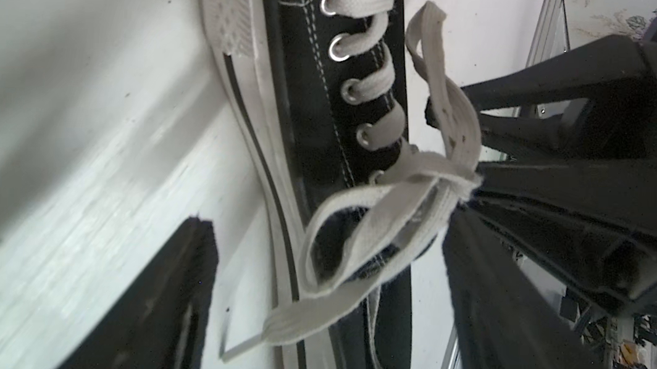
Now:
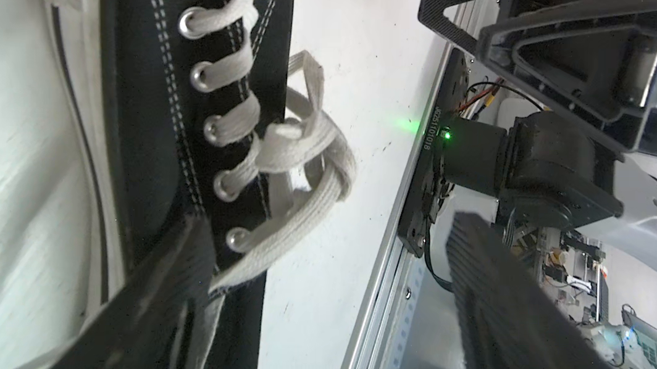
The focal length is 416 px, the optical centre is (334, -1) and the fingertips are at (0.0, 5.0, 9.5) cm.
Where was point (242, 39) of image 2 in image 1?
[384, 56]
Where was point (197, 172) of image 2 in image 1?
[353, 172]
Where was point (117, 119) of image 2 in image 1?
[293, 142]
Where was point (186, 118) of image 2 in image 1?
[340, 128]
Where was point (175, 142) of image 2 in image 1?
[334, 150]
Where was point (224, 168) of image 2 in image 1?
[377, 168]
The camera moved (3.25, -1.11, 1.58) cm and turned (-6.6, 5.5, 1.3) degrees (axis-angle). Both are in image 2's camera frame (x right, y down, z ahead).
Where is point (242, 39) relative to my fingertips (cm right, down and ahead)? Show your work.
In image 1: (384, 56)
Lens distortion: small
Corrected for the turn = (384, 56) rotated by (6.6, -5.5, -1.3) degrees = (344, 7)
Parallax in x = 344 - 242 = 102 px
Pixels from centre = 344 - 334 = 10 px
Depth = (focal length * move right - pixels from centre * move ahead) / parallax = (416 * 3.25 - 10 * 1.58) / 102 = (1352 - 15.8) / 102 = 1336.2 / 102 = 13.1 cm
Right of the camera = (x - centre x) * depth / focal length = (242 - 334) * 13.1 / 416 = -2.9 cm
Down from the camera = (y - centre y) * depth / focal length = (39 - (-1)) * 13.1 / 416 = 1.3 cm
Offset = (right, down, depth) - fingertips = (-2.9, 1.3, 13.1) - (0.0, 5.0, 9.5) = (-2.9, -3.7, 3.6) cm
Between the fingers? no
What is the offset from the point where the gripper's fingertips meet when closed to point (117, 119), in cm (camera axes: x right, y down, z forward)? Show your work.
In image 1: (293, 142)
Lens distortion: small
Corrected for the turn = (293, 142) rotated by (6.6, -5.5, -1.3) degrees = (257, 93)
Parallax in x = 257 - 117 = 140 px
Pixels from centre = 257 - 334 = -77 px
Depth = (focal length * move right - pixels from centre * move ahead) / parallax = (416 * 3.25 - (-77) * 1.58) / 140 = (1352 - (-121.66)) / 140 = 1473.66 / 140 = 10.5 cm
Right of the camera ≈ -5.5 cm
Down from the camera ≈ 2.8 cm
Offset = (right, down, depth) - fingertips = (-5.5, 2.8, 10.5) - (0.0, 5.0, 9.5) = (-5.5, -2.2, 1.0) cm
Between the fingers? no
